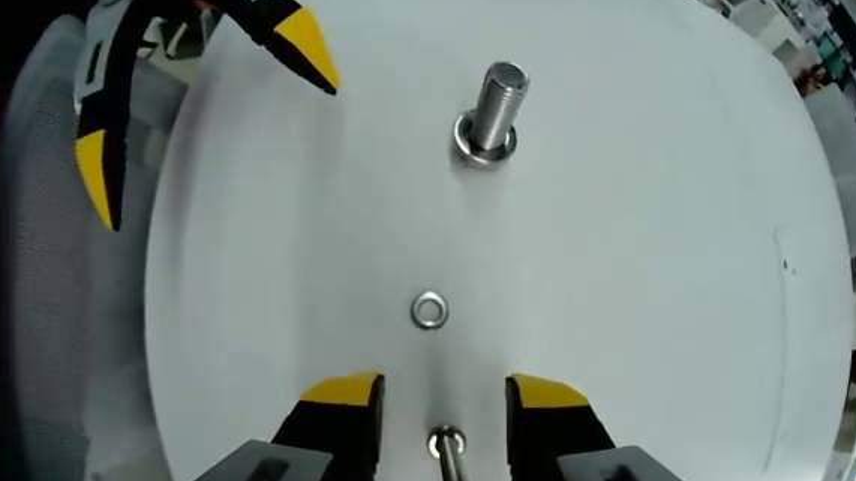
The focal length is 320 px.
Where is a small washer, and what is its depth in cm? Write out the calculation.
Pixel: (428, 300)
Opposite edges: (429, 291), (429, 328)
Size in the image = 328 - 291 = 37 px
Physical size ≈ 2.0 cm
Depth = focal length · physical size / size in the image = 320 · 2.0 / 37 = 17.3 cm
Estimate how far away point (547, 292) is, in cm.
16.7
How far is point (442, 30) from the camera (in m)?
0.211
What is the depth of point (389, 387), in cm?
15.2
